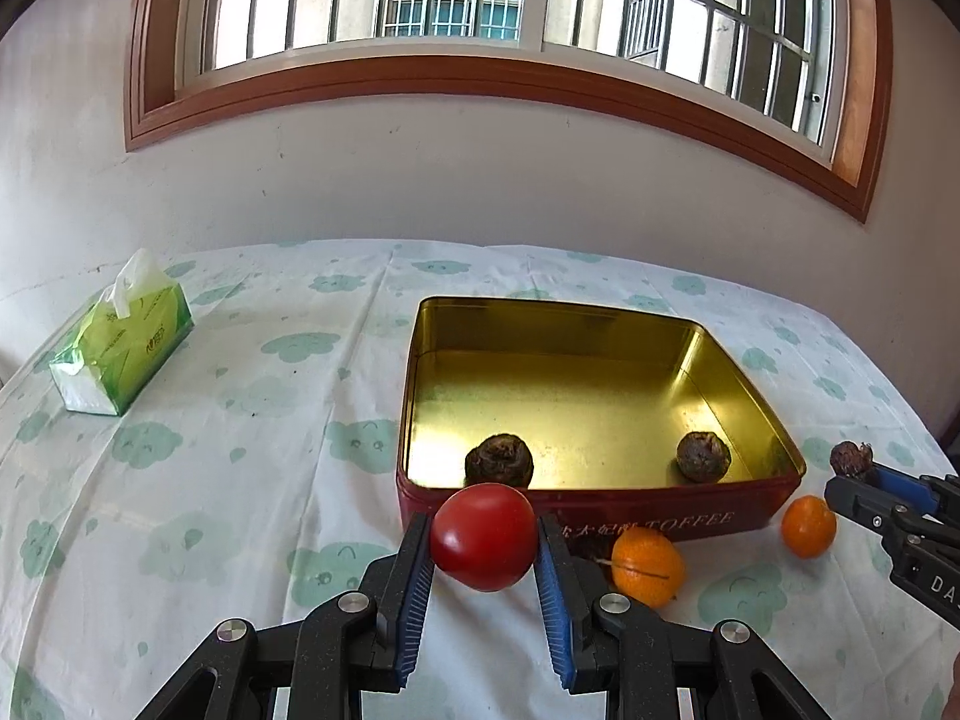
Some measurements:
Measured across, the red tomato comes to 2.9 centimetres.
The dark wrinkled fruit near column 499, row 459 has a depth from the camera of 21.5 centimetres.
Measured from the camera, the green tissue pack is 25.2 centimetres away.
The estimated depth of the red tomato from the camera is 10.3 centimetres.
